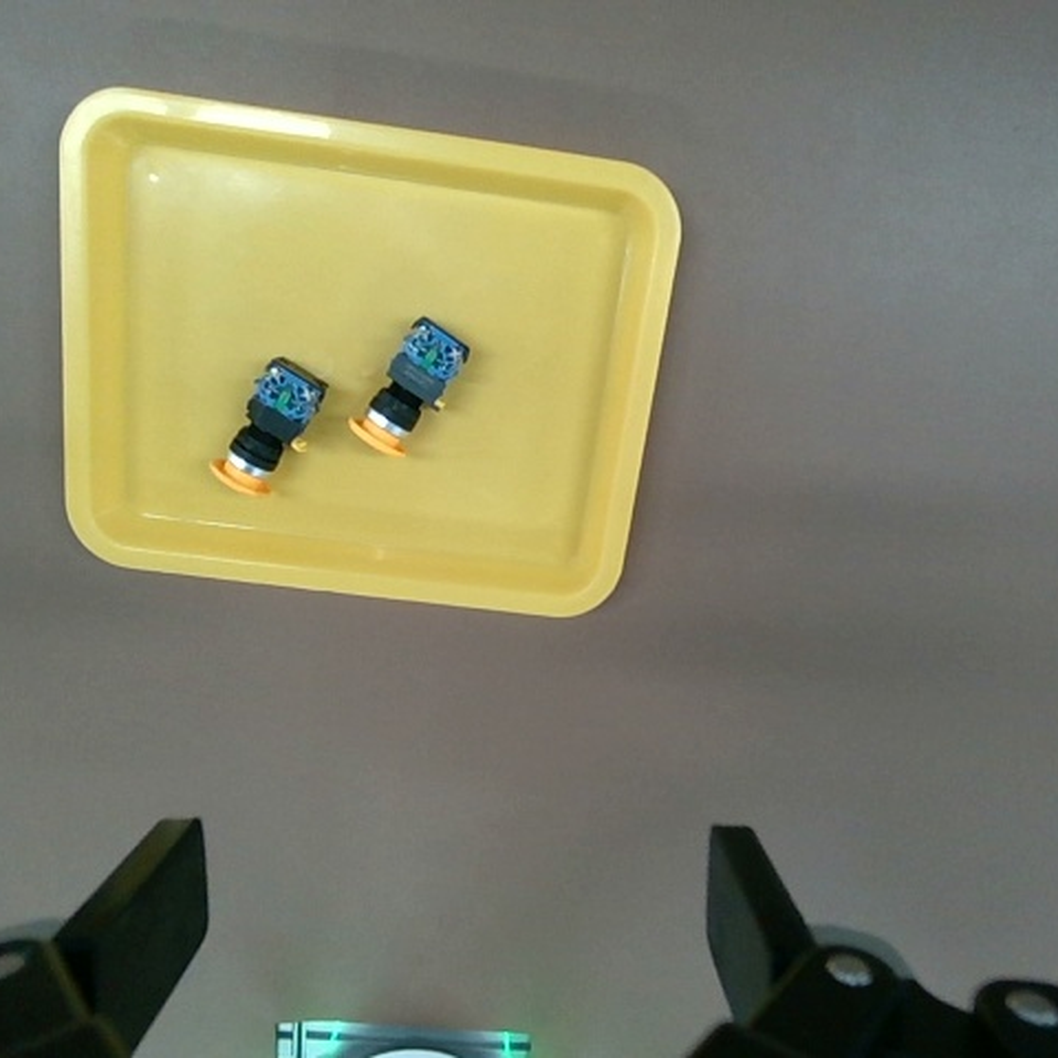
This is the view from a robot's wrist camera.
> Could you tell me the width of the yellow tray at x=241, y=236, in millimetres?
331 mm
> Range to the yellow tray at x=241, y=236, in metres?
0.486 m
